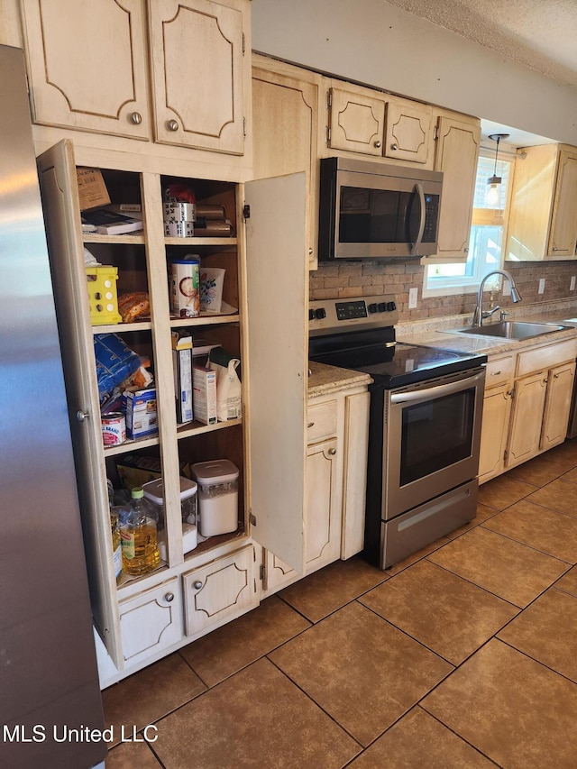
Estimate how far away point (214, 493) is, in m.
1.891
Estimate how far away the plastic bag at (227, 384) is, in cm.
177.1
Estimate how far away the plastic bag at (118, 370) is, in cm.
156.8
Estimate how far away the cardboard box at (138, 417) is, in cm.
160.1
